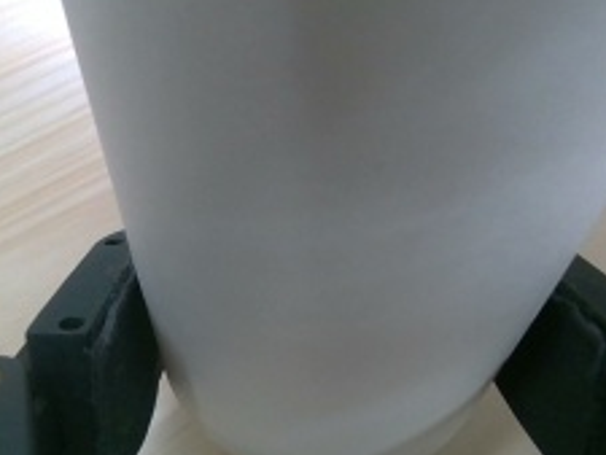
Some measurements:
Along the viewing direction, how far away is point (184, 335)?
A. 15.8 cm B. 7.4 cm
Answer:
B
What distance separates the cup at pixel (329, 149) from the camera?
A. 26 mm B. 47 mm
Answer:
B
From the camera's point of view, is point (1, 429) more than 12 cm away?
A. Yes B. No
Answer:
B
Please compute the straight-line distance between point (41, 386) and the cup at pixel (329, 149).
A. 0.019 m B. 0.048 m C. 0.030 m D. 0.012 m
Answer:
B
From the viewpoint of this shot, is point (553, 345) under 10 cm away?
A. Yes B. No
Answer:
A
